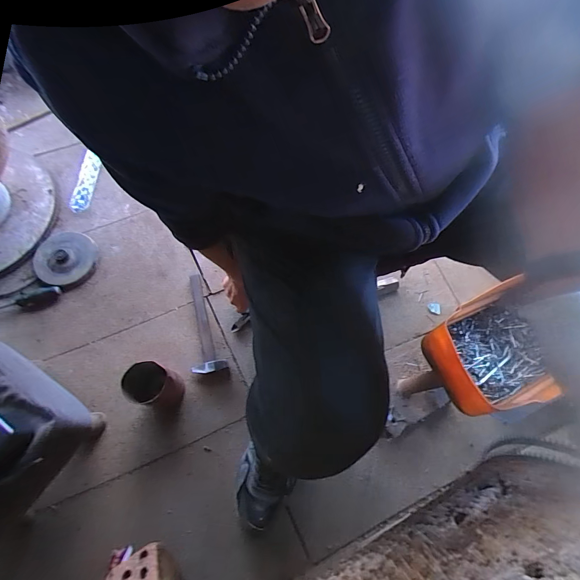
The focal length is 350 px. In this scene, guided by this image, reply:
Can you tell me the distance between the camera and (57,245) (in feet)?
2.905

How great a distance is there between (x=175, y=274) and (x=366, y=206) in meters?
0.617

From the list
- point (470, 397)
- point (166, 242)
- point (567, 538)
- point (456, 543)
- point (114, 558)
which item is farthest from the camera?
point (166, 242)

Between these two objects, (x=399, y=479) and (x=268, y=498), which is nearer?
(x=268, y=498)

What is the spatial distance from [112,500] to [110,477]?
0.046 meters

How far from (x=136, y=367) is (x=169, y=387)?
12.4cm

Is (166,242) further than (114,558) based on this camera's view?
Yes

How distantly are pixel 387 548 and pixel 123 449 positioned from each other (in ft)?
1.898

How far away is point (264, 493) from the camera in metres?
0.646

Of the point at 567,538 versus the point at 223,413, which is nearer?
the point at 567,538

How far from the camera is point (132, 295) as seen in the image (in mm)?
849

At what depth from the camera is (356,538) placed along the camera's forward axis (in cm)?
66.7

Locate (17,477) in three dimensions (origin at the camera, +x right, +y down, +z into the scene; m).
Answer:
(-0.371, 0.256, 0.470)

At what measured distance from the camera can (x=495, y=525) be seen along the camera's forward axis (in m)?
0.293

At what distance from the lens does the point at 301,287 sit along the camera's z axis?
0.362 m

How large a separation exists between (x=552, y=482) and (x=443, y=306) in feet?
1.951

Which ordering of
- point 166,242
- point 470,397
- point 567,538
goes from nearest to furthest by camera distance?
point 567,538 → point 470,397 → point 166,242

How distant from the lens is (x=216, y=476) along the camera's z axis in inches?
27.60

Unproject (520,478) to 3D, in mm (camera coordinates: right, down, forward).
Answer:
(220, 180, 330)

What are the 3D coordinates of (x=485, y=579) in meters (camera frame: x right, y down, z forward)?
(0.143, 0.212, 0.254)

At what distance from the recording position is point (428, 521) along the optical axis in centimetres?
34.9

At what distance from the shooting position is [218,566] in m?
0.644

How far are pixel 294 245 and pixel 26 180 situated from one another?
0.947 meters
